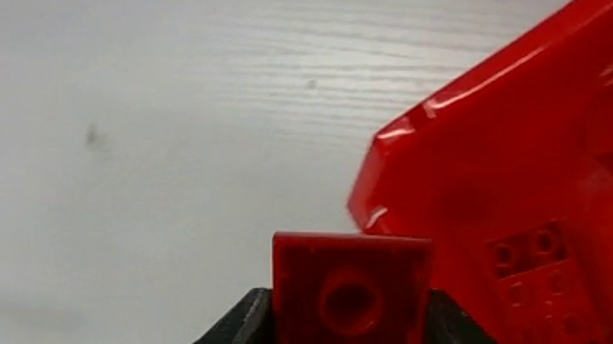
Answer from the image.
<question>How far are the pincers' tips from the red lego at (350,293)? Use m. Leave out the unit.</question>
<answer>0.019</answer>
